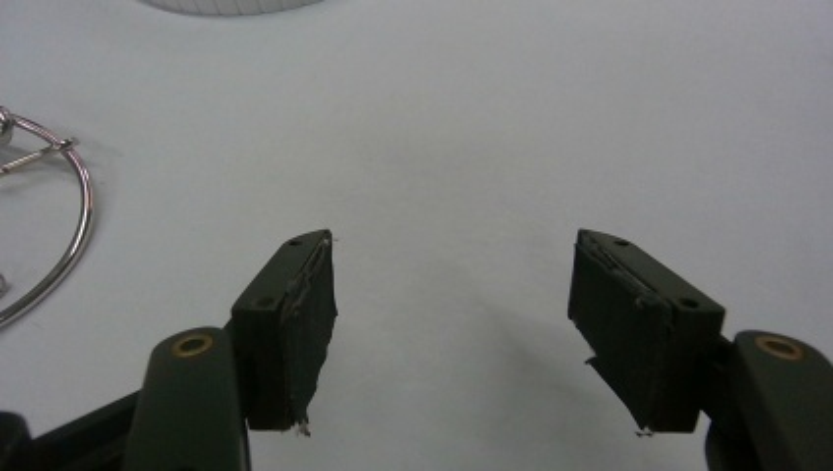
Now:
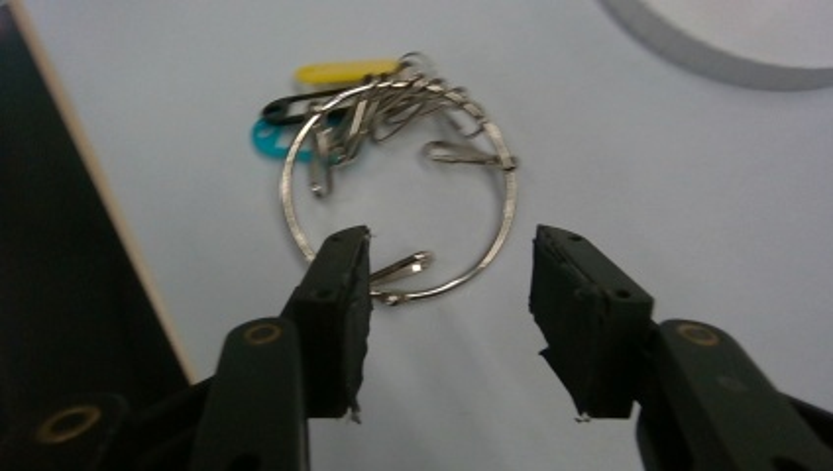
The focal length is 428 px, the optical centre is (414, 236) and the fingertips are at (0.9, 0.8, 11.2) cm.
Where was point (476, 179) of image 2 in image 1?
[59, 182]
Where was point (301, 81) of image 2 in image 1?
out of view
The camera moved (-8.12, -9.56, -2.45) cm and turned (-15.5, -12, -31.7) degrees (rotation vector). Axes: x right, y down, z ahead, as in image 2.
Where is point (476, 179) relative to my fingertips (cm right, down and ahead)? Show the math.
Match in image 1: (59, 182)
Lens distortion: small
Corrected for the turn = (59, 182) rotated by (15.5, 12, 31.7) degrees = (261, -82)
Shift in y = -82 − 179 = -261 px
Pixels from centre = -82 − 236 = -318 px
Depth = (focal length × move down − pixels from centre × move ahead) / shift = (428 × (-9.56) − (-318) × (-2.45)) / (-261) = (-4091.68 − 779.1) / (-261) = -4870.78 / (-261) = 18.7 cm
Right of the camera = (x − centre x) × depth / focal length = (476 − 414) × 18.7 / 428 = 2.7 cm
Down from the camera = (y − centre y) × depth / focal length = (179 − 236) × 18.7 / 428 = -2.5 cm
Offset = (right, down, depth) − fingertips = (2.7, -2.5, 18.7) − (0.9, 0.8, 11.2) = (1.8, -3.3, 7.5) cm
Would closing now pinch that exact spot? no
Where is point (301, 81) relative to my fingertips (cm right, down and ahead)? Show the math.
Match in image 1: out of view, so can't triangulate
Estimated depth ≈ 19.0 cm
Right of the camera = (x − centre x) × depth / focal length = (301 − 414) × 19.0 / 428 = -5.0 cm
Down from the camera = (y − centre y) × depth / focal length = (81 − 236) × 19.0 / 428 = -6.9 cm
Offset = (right, down, depth) − fingertips = (-5.0, -6.9, 19.0) − (0.9, 0.8, 11.2) = (-5.9, -7.7, 7.8) cm
Would closing now pinch that exact spot? no
